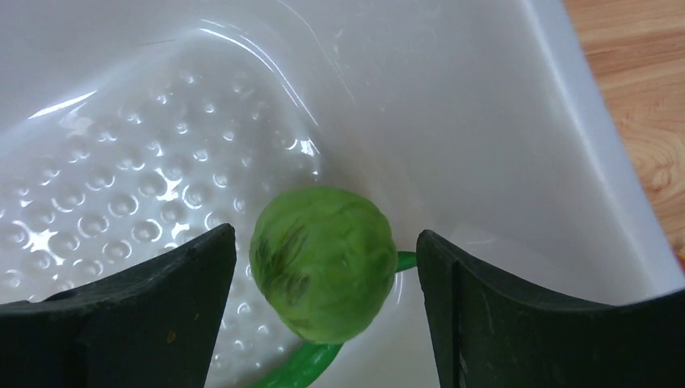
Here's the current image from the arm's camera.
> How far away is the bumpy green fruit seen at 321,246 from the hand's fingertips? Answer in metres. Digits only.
0.015
